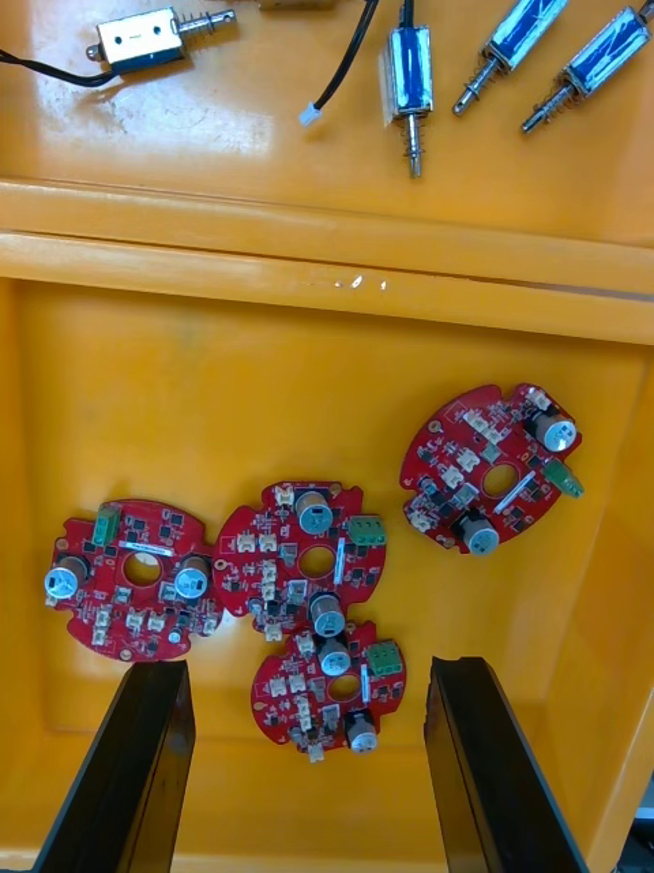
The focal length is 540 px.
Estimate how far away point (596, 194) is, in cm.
23.5
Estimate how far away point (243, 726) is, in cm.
32.3
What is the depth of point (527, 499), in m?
0.276
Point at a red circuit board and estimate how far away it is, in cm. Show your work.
Position in the image: (239, 583)
Edge pixels: (215, 588), (347, 532)
Apparent size = √((347 − 215)² + (588 − 532)²) = 143 px
Real size ≈ 7.3 cm
Depth = focal length × real size ÷ apparent size = 540 × 7.3 ÷ 143 = 27.6 cm
